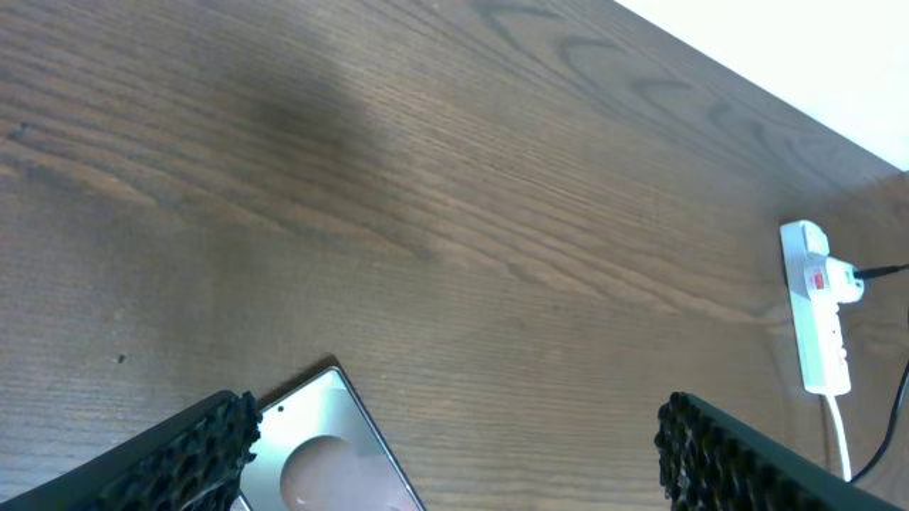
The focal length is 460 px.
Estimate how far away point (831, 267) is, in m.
0.509
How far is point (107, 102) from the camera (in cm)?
26.2
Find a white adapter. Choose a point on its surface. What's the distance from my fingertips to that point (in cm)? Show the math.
Where the fingertips would meet: at (453, 419), depth ≈ 9.5 cm
White adapter: at (825, 286), depth ≈ 51.0 cm
Forward = object depth − fingertip depth = 51.0 − 9.5 = 41.5 cm
Right of the fingertips ≈ 41.2 cm
Down from the fingertips ≈ 0.0 cm
Total distance = √(forward² + right² + down²) = √(41.5² + 41.2² + 0.0²) = 58.5 cm
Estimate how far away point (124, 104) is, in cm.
26.5
